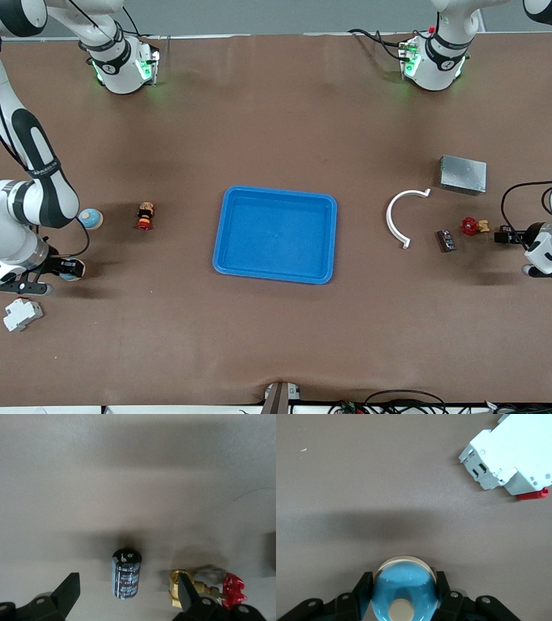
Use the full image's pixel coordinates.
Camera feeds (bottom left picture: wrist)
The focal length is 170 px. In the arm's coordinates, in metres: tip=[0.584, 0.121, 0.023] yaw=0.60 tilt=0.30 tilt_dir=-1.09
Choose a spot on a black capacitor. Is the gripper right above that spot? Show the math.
Black capacitor: at (126, 574)
Spot straight below the gripper: (128, 581)
Error right in the picture ≈ -0.001 m
Error up in the picture ≈ 0.009 m
Picture right, in the arm's axes = (cos(yaw), sin(yaw)) = (cos(0.60), sin(0.60)) = (0.825, 0.565)
Picture up, in the arm's axes = (-sin(yaw), cos(yaw)) = (-0.565, 0.825)
Move = error right × picture right + error up × picture up = -0.001 × (0.825, 0.565) + 0.009 × (-0.565, 0.825) = (-0.006, 0.007) m
New position = tip + move = (0.584, 0.121) + (-0.006, 0.007) = (0.578, 0.128) m
Distance to move = √((-0.006)² + 0.007²) = 0.009 m
Lined up (within 0.02 m)? 0.009 < 0.02, so yes
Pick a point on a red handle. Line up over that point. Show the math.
Red handle: at (233, 590)
Spot straight below the gripper: (128, 581)
Error right in the picture ≈ 0.101 m
Error up in the picture ≈ -0.006 m
Picture right, in the arm's axes = (cos(yaw), sin(yaw)) = (cos(0.60), sin(0.60)) = (0.825, 0.565)
Picture up, in the arm's axes = (-sin(yaw), cos(yaw)) = (-0.565, 0.825)
Move = error right × picture right + error up × picture up = 0.101 × (0.825, 0.565) + (-0.006) × (-0.565, 0.825) = (0.087, 0.052) m
New position = tip + move = (0.584, 0.121) + (0.087, 0.052) = (0.671, 0.173) m
Distance to move = √(0.087² + 0.052²) = 0.101 m
Lined up before the move (within 0.02 m)? 0.101 ≥ 0.02, so no
